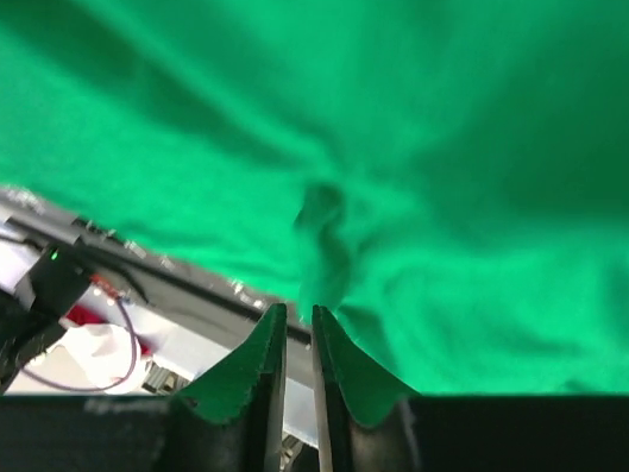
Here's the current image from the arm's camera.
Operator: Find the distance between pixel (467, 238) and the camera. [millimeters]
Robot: 162 mm
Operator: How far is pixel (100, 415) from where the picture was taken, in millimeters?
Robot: 33 mm
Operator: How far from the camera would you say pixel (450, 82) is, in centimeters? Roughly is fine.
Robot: 13 cm
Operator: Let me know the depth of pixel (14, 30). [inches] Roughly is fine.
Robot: 8 in
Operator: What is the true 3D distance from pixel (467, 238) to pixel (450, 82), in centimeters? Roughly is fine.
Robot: 6 cm
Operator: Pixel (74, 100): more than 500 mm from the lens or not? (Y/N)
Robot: N
